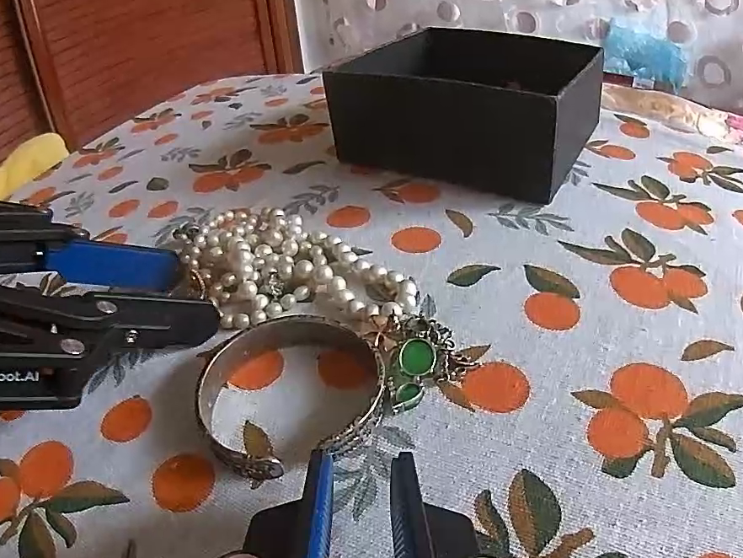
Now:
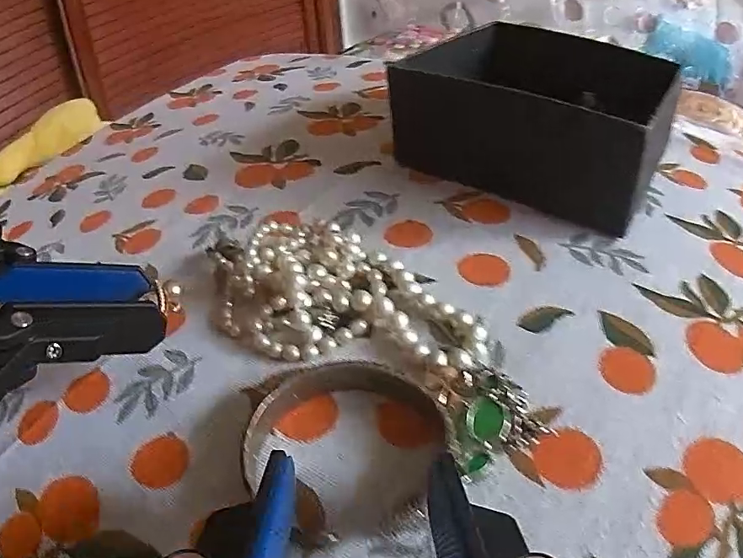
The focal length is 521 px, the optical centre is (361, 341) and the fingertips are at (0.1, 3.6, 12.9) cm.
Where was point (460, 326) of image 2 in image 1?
[393, 285]
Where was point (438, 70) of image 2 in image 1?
[369, 70]
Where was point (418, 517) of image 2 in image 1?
[357, 444]
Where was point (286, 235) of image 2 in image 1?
[235, 223]
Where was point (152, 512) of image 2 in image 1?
[118, 462]
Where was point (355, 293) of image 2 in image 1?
[298, 263]
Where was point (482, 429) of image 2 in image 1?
[413, 365]
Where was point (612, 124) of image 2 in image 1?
[525, 98]
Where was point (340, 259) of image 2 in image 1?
[284, 239]
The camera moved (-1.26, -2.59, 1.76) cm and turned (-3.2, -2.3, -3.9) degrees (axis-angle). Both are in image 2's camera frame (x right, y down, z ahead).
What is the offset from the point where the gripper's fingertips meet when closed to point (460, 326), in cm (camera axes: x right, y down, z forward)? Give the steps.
Match in image 1: (393, 285)
Lens distortion: small
Corrected for the turn = (393, 285) rotated by (3.2, 2.3, 3.9) degrees = (419, 258)
Disparity in y = 258 - 326 = -68 px
Pixels from centre = 258 - 341 = -83 px
Depth = (focal length * move down - pixels from centre * move ahead) / disparity = (521 * (-2.59) - (-83) * 1.76) / (-68) = (-1349.39 - (-146.08)) / (-68) = -1203.31 / (-68) = 17.7 cm
Right of the camera = (x - centre x) * depth / focal length = (460 - 361) * 17.7 / 521 = 3.4 cm
Down from the camera = (y - centre y) * depth / focal length = (326 - 341) * 17.7 / 521 = -0.5 cm
Offset = (right, down, depth) - fingertips = (3.4, -0.5, 17.7) - (0.1, 3.6, 12.9) = (3.3, -4.1, 4.8) cm
Would closing now pinch that exact spot? no
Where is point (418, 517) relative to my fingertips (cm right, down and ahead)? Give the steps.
Match in image 1: (357, 444)
Lens distortion: small
Corrected for the turn = (357, 444) rotated by (3.2, 2.3, 3.9) degrees = (372, 414)
Disparity in y = 414 - 517 = -103 px
Pixels from centre = 414 - 341 = 73 px
Depth = (focal length * move down - pixels from centre * move ahead) / disparity = (521 * (-2.59) - 73 * 1.76) / (-103) = (-1349.39 - 128.48) / (-103) = -1477.87 / (-103) = 14.3 cm
Right of the camera: about 1.7 cm
Down from the camera: about 5.1 cm
Offset = (right, down, depth) - fingertips = (1.7, 5.1, 14.3) - (0.1, 3.6, 12.9) = (1.6, 1.5, 1.4) cm
Would closing now pinch that exact spot? maybe
